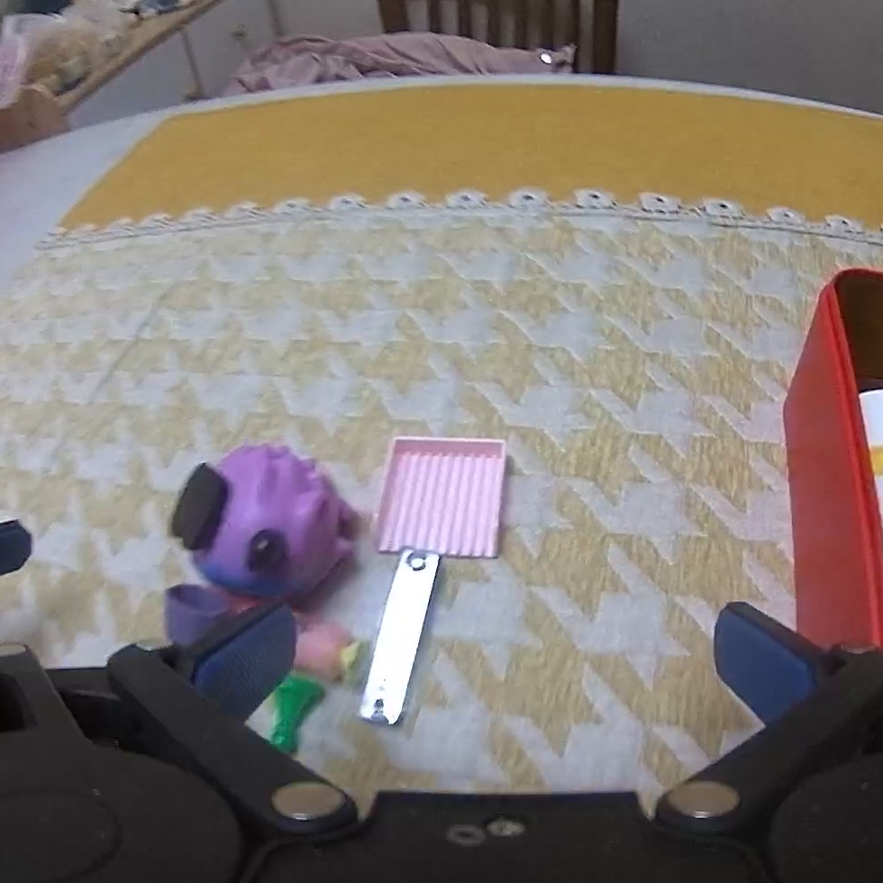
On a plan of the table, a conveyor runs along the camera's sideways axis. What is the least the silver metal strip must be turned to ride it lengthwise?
75°
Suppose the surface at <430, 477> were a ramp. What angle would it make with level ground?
1°
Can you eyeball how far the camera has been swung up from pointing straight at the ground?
39°
